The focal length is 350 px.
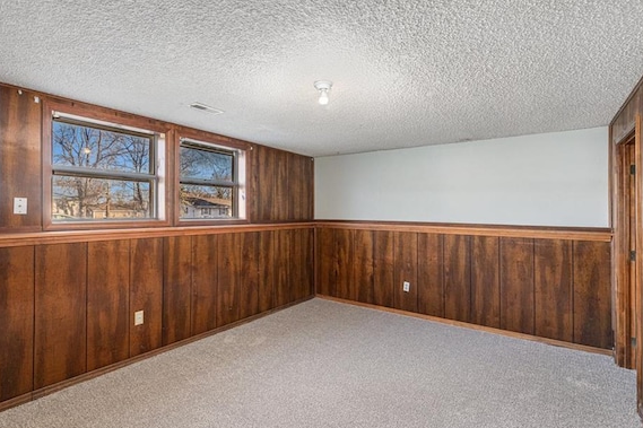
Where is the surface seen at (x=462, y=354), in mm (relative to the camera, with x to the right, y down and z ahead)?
(1296, 1288, 3273)

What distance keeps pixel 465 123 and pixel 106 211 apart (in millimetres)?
3442

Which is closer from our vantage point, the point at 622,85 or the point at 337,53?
the point at 337,53

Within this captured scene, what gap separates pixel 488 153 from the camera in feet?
13.9

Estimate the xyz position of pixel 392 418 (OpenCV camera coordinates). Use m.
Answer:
(0.45, 1.29, 2.23)

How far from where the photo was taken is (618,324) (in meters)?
3.11

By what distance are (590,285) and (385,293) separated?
86.2 inches

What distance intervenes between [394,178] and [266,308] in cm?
246

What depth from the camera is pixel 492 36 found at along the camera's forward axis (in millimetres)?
1738

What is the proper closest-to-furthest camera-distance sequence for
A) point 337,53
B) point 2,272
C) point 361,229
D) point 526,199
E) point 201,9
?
point 201,9 → point 337,53 → point 2,272 → point 526,199 → point 361,229

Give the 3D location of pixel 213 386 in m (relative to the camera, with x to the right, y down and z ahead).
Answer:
(-0.81, 1.28, 2.60)

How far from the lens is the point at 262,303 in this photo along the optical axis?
4456mm

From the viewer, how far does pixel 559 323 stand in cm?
360

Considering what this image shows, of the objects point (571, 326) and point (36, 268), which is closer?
point (36, 268)

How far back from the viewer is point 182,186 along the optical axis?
375 cm

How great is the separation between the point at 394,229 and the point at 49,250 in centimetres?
364

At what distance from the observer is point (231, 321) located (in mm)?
4004

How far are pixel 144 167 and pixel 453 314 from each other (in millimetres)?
3769

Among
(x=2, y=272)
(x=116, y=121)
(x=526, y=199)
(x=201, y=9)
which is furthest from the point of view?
(x=526, y=199)

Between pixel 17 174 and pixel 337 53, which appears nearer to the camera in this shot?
pixel 337 53

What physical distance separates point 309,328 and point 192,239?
63.2 inches

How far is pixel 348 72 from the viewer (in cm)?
220

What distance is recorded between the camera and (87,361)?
2733 millimetres
